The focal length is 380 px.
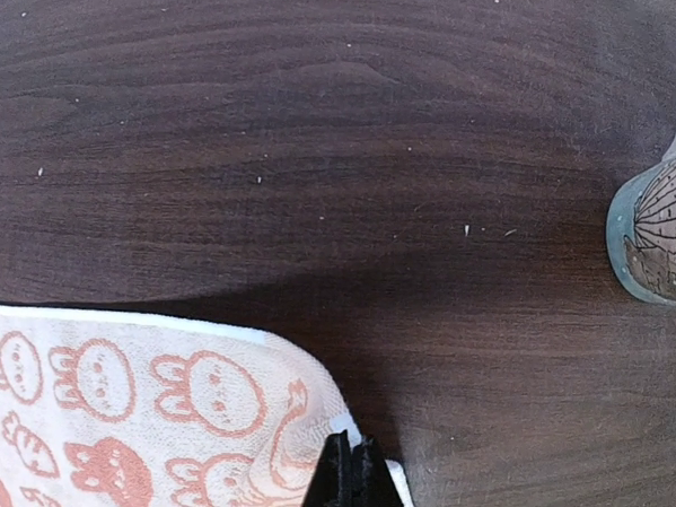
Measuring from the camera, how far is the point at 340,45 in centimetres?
19.3

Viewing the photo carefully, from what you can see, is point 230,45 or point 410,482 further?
point 230,45

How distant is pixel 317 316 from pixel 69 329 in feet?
0.49

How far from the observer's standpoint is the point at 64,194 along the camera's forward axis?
19.5cm

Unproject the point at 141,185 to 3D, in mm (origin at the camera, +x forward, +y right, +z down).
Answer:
(192, -110, -37)

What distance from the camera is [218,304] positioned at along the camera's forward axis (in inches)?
7.28

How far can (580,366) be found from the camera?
172mm

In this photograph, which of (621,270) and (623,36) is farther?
(623,36)

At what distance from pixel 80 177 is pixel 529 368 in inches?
10.95

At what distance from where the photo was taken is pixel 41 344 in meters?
0.19

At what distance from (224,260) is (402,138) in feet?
0.36

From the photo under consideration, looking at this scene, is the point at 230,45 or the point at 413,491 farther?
the point at 230,45

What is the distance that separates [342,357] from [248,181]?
0.325ft

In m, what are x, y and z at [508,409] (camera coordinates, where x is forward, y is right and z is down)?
(0.173, 0.087, 0.081)

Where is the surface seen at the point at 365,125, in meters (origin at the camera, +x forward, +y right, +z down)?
(0.188, 0.014, -0.065)

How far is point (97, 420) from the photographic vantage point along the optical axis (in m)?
0.18

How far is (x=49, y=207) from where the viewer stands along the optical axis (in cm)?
19.5

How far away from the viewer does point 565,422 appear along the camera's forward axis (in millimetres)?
170

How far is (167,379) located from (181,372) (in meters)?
0.01

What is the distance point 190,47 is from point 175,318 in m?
0.16

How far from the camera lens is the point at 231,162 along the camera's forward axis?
0.19 m
